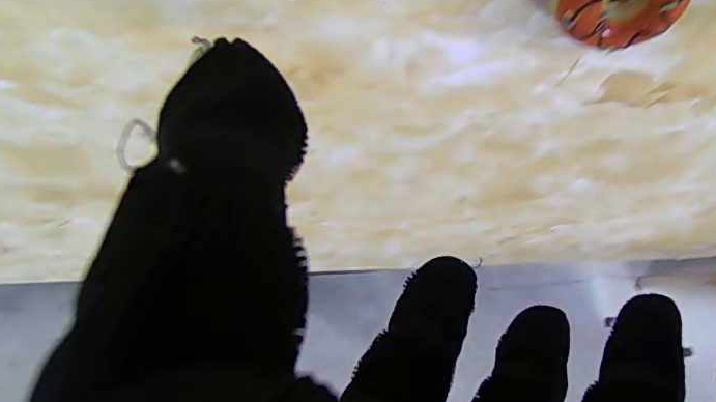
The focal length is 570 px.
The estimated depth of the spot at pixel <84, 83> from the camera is 25.9 centimeters.
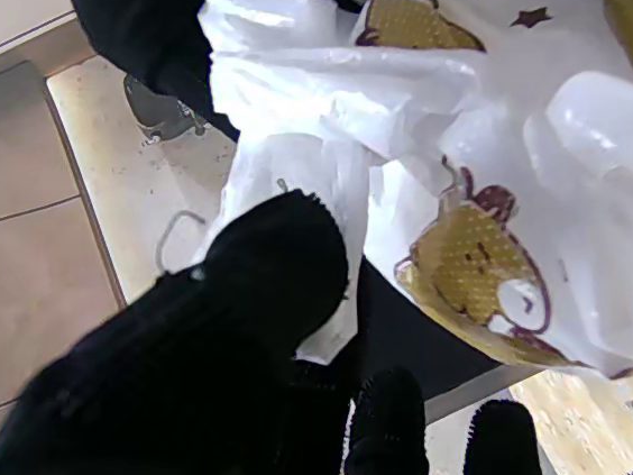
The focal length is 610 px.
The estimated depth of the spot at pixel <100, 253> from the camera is 71.1 centimeters.
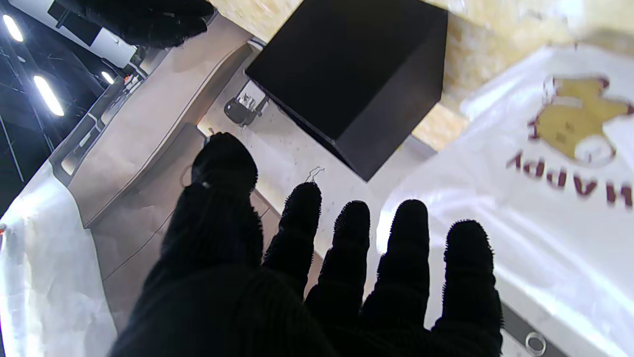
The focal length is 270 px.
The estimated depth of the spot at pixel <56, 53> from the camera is 382.0 centimeters.
